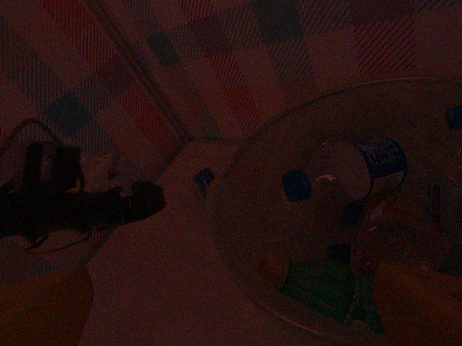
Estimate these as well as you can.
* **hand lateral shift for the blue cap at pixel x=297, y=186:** right: 0.064 m
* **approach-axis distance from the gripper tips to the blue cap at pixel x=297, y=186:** 0.170 m
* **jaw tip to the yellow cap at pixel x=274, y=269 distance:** 0.138 m
